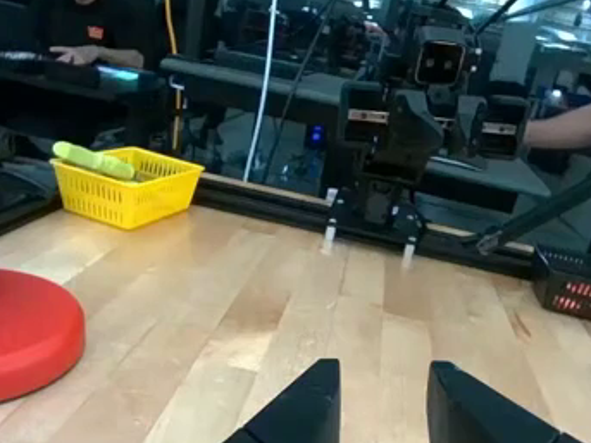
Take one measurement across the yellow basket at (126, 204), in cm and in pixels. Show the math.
Real size ~ 15.8 cm
Edges: (61, 188), (195, 188)
Size in the image = 195 - 61 = 134 px
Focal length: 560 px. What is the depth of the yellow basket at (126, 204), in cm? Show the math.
Depth = focal length * real size / size in the image = 560 * 15.8 / 134 = 66.0 cm
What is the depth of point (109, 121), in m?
2.413
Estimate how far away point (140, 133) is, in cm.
228.1
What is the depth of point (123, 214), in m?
0.614
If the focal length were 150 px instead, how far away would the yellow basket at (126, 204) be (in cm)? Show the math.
Depth = focal length * real size / size in the image = 150 * 15.8 / 134 = 17.7 cm
